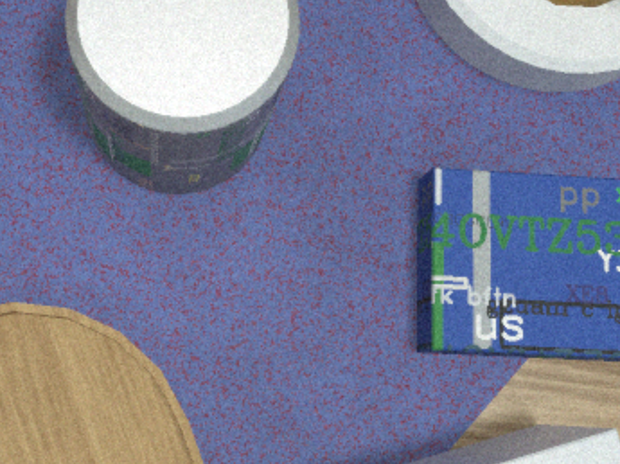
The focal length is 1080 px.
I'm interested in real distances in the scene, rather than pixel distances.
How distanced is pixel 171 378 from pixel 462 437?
0.117 meters

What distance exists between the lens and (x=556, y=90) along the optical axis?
45.9 cm

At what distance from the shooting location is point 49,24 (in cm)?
43.9

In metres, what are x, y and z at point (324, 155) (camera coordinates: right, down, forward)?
(0.006, -0.032, 0.447)

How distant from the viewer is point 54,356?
1.367ft

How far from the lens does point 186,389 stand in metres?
0.425

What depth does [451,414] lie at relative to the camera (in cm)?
43.8

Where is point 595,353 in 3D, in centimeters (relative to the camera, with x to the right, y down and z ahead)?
(10.8, 4.6, 42.2)

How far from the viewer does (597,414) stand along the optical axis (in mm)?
447

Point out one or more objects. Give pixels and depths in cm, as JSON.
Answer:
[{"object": "box", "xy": [529, 267], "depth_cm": 42.3}, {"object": "can", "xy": [180, 47], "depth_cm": 33.2}]

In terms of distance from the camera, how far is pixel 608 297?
1.397 feet

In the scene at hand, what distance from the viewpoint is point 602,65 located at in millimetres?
434

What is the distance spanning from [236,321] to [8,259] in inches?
3.65
